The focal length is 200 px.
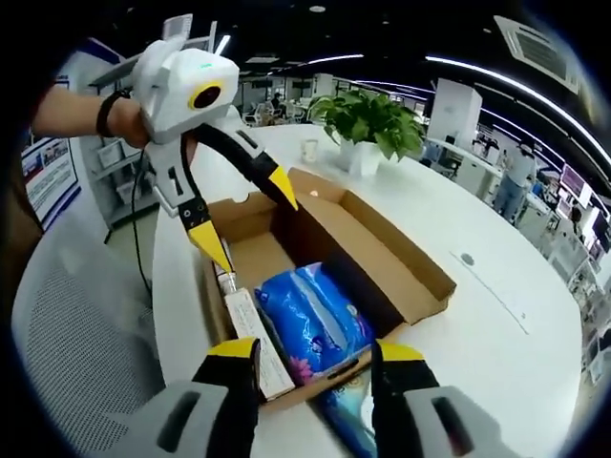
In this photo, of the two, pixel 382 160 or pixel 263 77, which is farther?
pixel 263 77

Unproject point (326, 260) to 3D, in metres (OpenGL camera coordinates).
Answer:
(0.016, -0.019, -0.261)

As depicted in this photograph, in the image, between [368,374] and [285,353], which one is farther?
[285,353]

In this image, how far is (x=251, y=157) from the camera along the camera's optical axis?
168mm

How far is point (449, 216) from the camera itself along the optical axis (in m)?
0.517

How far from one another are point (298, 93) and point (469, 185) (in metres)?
5.565

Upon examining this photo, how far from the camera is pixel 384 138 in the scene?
0.493m

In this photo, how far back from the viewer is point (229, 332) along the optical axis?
0.545 feet

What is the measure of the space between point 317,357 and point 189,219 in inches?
6.45

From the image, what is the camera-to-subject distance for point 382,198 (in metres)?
0.535

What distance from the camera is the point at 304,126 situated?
1448 millimetres

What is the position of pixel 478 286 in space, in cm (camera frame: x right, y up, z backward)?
(34.2, -8.4, -31.1)

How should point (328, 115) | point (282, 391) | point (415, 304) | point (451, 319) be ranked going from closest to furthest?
1. point (282, 391)
2. point (415, 304)
3. point (451, 319)
4. point (328, 115)

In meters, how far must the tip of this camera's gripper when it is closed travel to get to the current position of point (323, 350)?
0.064

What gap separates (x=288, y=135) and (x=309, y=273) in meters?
1.141

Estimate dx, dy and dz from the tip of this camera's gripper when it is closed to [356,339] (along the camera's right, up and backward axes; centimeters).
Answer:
(3.0, -3.6, -5.4)

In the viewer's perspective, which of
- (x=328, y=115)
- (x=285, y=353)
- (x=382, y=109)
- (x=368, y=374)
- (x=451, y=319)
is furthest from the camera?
(x=328, y=115)

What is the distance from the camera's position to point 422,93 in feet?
12.635

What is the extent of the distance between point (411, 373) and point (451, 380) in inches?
8.87

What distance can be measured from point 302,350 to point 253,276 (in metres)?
0.155

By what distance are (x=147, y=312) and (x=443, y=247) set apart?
23.70 inches

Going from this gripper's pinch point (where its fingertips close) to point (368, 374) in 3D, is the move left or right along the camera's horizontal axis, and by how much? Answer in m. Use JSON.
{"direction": "right", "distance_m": 0.039}

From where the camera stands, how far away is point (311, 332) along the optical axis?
7.38 inches

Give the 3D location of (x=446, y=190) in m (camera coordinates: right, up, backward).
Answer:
(0.554, 0.238, -0.694)

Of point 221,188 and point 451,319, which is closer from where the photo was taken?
point 451,319

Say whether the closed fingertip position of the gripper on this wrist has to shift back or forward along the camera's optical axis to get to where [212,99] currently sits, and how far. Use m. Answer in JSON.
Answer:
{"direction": "back", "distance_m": 0.018}

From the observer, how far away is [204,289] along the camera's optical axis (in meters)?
0.270
